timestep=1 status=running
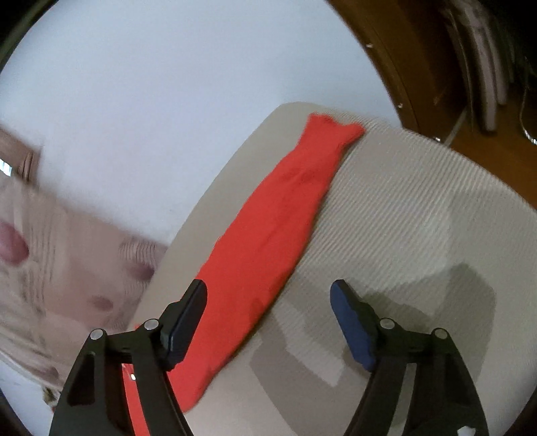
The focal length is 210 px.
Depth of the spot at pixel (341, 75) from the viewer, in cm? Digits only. 27.1
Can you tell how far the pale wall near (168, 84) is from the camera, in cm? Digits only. 20.3
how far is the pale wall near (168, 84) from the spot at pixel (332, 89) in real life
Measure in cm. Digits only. 26.0
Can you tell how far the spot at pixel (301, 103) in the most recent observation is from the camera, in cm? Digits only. 25.8
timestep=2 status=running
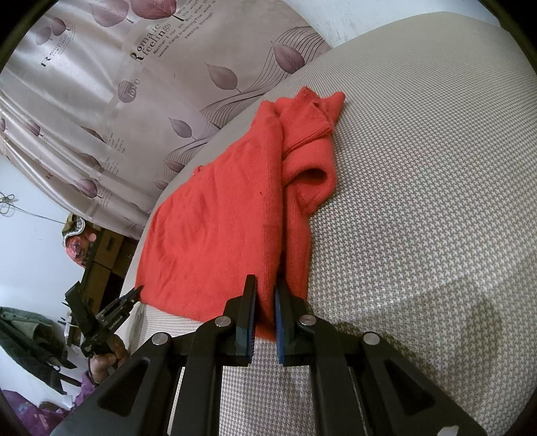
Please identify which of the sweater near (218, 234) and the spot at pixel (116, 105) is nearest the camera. sweater near (218, 234)
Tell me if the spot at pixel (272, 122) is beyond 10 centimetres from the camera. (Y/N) Y
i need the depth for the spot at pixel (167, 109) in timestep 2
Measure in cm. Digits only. 47.1
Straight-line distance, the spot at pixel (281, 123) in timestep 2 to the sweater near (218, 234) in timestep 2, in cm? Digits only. 11.6
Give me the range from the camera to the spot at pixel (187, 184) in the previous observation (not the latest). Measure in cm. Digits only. 30.5
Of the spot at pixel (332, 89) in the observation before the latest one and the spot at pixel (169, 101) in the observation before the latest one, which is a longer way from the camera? spot at pixel (332, 89) in the observation before the latest one
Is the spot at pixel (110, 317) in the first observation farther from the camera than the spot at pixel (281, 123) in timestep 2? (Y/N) Y
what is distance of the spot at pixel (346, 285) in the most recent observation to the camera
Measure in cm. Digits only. 9.7
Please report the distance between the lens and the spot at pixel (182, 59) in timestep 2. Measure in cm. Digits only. 31.9
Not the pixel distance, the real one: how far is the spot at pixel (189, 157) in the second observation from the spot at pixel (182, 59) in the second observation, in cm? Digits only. 35.2
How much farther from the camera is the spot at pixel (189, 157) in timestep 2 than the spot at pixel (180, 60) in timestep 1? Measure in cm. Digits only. 44.7
